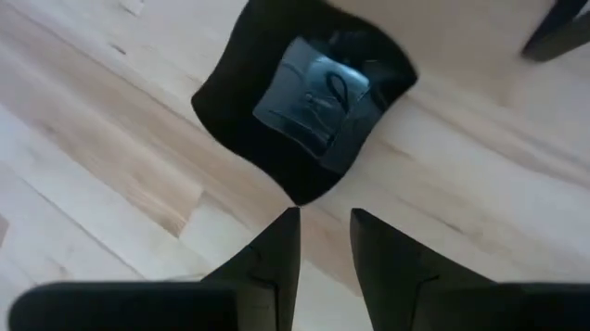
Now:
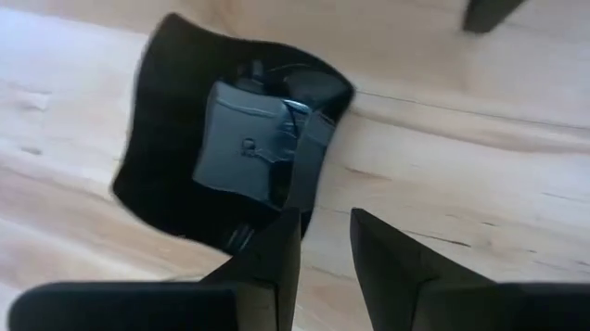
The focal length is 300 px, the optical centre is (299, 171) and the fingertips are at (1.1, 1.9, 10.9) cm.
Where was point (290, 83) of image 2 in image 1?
[361, 57]
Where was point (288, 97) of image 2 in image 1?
[354, 67]
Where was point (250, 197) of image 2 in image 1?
[296, 141]
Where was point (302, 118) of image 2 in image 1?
[361, 89]
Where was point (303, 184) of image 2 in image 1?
[344, 144]
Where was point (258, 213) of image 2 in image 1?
[298, 155]
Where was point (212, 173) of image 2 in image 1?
[269, 113]
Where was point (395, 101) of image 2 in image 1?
[444, 98]
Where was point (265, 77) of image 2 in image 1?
[338, 45]
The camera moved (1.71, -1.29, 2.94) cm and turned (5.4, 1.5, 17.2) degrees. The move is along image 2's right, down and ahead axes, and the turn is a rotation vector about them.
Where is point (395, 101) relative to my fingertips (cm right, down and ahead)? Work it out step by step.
Match in image 1: (444, 98)
Lens distortion: small
With the camera's turn undone = (444, 98) rotated by (-5.4, -1.5, -17.2) degrees = (408, 91)
Parallax in x = 408 − 395 = 13 px
Pixels from centre = 408 − 299 = 109 px
Depth = (focal length × move right − pixels from centre × move ahead) / parallax = (300 × 1.71 − 109 × 2.94) / 13 = (513 − 320.46) / 13 = 192.54 / 13 = 14.8 cm
Right of the camera = (x − centre x) × depth / focal length = (395 − 299) × 14.8 / 300 = 4.7 cm
Down from the camera = (y − centre y) × depth / focal length = (101 − 171) × 14.8 / 300 = -3.5 cm
Offset = (right, down, depth) − fingertips = (4.7, -3.5, 14.8) − (1.1, 1.9, 10.9) = (3.6, -5.4, 3.9) cm
Is that point where the fingertips would close? no
